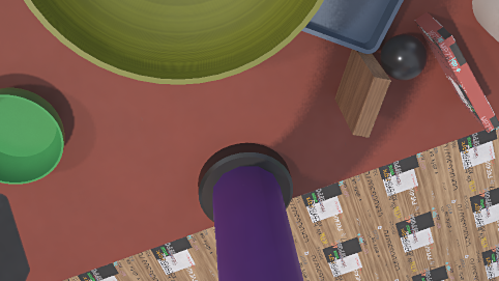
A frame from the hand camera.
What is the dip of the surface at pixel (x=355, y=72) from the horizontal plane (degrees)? 90
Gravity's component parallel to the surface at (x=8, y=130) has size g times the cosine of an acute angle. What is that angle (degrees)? 90
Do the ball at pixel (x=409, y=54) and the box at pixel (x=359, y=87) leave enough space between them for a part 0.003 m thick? Yes
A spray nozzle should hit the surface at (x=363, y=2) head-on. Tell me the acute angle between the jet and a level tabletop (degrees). 90
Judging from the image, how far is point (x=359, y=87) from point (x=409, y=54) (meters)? 0.050
